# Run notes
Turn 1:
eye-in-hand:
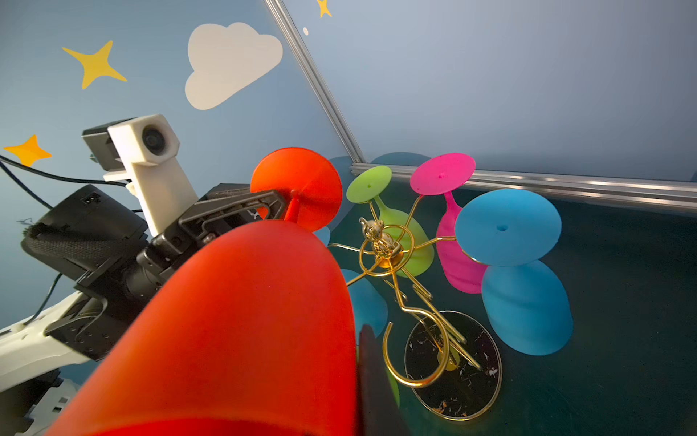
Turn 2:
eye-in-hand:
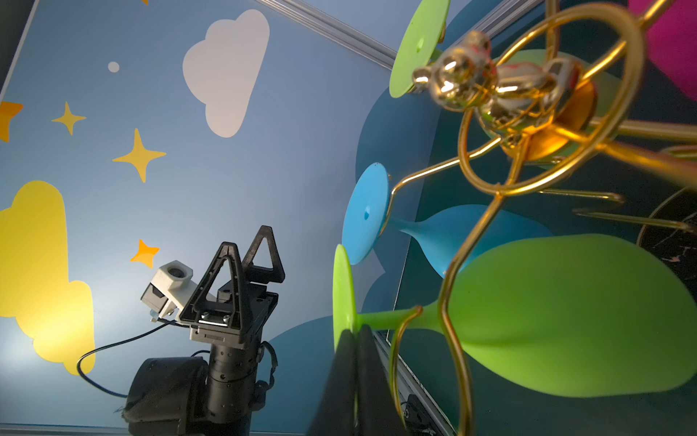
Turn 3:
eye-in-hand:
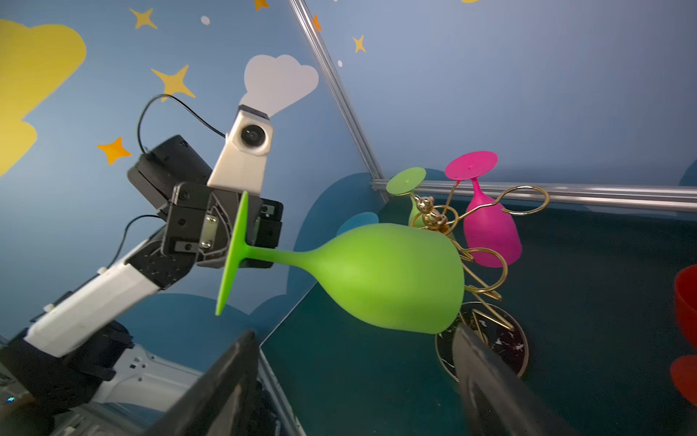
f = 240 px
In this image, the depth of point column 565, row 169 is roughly 562 mm.
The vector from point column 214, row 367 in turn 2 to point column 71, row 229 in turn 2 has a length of 517 mm.
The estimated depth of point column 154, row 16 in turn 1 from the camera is 574 mm.
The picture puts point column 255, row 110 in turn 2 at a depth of 627 mm.
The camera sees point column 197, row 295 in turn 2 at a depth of 245 mm.
